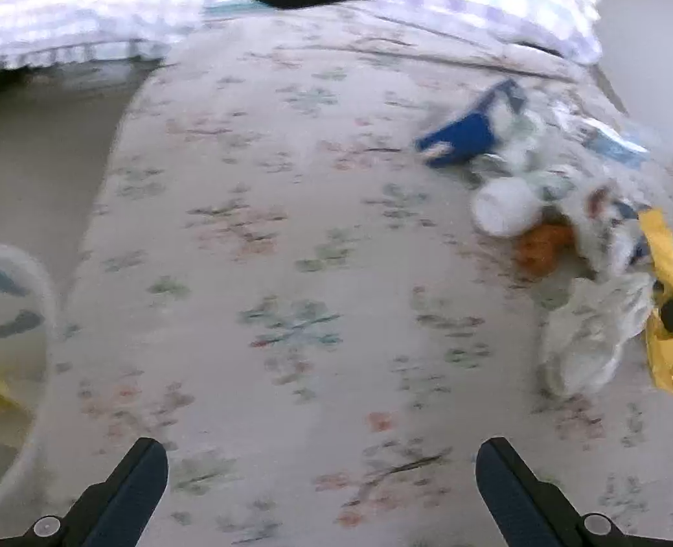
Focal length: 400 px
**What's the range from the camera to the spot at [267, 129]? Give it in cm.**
26.2 cm.

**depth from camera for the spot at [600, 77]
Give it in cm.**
145.8 cm.

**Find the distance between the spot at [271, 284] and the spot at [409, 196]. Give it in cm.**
10.7 cm.

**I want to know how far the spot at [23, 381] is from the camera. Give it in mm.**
261 mm.

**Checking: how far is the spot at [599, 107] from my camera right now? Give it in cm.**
33.9 cm.

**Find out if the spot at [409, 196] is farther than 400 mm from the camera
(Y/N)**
N.

